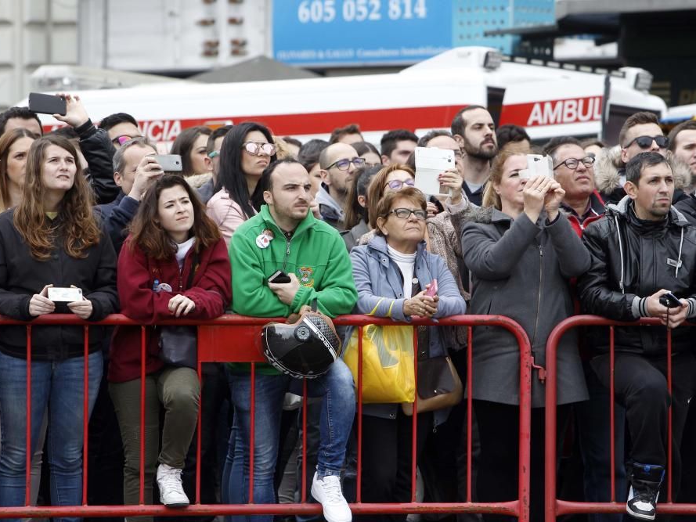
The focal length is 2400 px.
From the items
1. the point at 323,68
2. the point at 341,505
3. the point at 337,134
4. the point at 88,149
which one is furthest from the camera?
the point at 323,68

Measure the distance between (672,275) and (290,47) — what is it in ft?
116

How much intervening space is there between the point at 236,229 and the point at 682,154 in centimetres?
448

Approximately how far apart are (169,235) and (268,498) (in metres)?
1.45

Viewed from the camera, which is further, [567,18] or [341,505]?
[567,18]

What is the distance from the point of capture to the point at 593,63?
4149 cm

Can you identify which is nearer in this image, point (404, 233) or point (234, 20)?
point (404, 233)

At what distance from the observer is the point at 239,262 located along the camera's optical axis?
12166 millimetres

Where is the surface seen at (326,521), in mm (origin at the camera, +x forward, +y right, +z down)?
(11946, -105, 1297)

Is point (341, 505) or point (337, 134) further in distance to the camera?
point (337, 134)

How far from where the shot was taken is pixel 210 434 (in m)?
13.3

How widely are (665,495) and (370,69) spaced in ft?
117

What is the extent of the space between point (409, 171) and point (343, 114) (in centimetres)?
1647

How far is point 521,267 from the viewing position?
12.4 meters

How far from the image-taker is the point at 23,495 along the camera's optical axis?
11911mm

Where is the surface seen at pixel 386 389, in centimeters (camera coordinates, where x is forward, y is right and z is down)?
(1223, 20, 65)

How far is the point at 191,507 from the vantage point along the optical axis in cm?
1197

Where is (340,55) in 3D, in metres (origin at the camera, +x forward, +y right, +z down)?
(47.28, -0.15, -4.04)

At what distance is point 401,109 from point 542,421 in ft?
55.8

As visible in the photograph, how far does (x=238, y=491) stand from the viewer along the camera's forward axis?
12.3 m

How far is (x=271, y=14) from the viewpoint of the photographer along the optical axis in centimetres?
4850

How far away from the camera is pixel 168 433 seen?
11.9 metres

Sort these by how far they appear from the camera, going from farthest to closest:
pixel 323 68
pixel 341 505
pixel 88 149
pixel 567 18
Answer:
1. pixel 323 68
2. pixel 567 18
3. pixel 88 149
4. pixel 341 505
